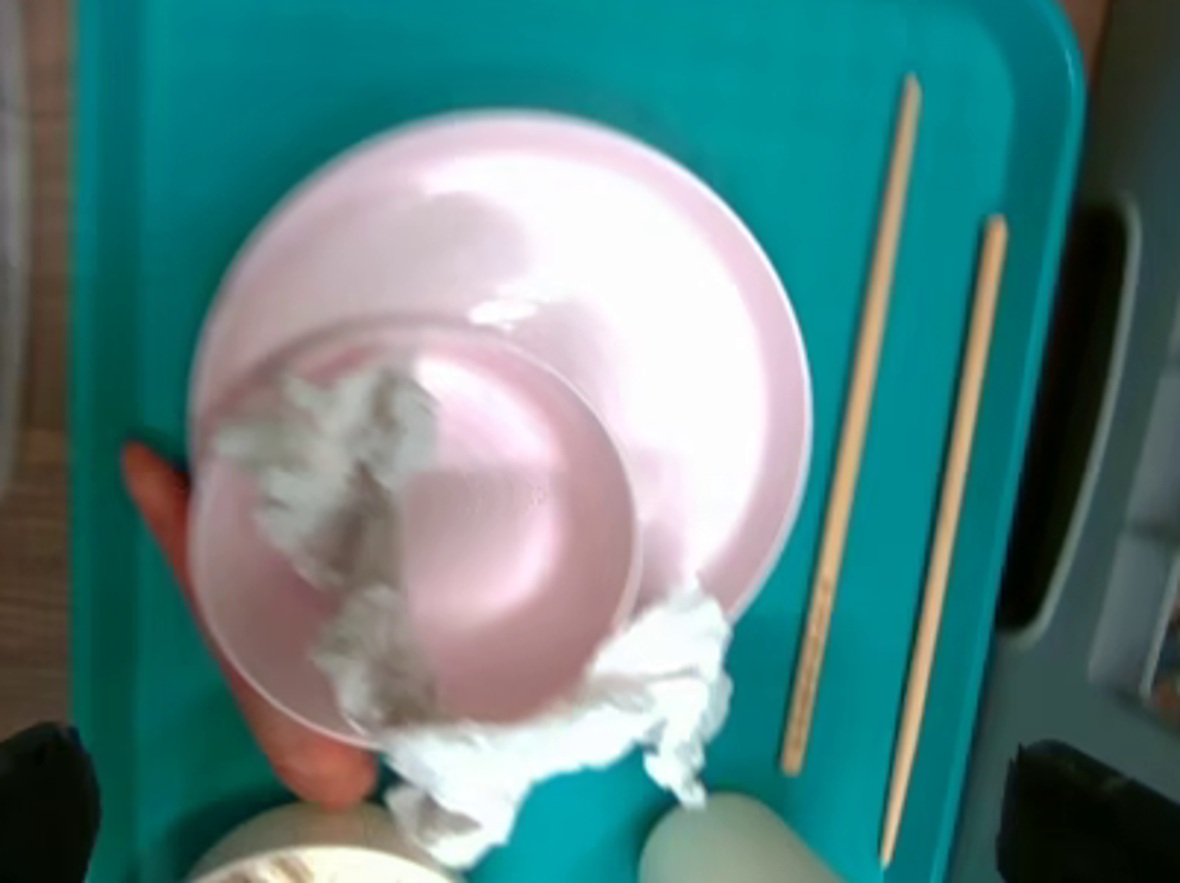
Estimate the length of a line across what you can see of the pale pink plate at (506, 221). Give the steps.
True span ≈ 17.5 cm
Edges: (260, 228), (810, 434)
Span in the image = √((810 - 260)² + (434 - 228)²) = 587 px
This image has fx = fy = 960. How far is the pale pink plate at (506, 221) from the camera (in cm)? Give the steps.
Distance = focal length × true span / span in the image = 960 × 17.5 / 587 = 28.6 cm
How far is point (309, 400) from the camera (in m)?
0.239
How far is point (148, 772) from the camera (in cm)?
30.8
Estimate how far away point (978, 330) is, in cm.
32.1
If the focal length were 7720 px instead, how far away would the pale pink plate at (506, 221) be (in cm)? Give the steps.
Distance = focal length × true span / span in the image = 7720 × 17.5 / 587 = 230.2 cm
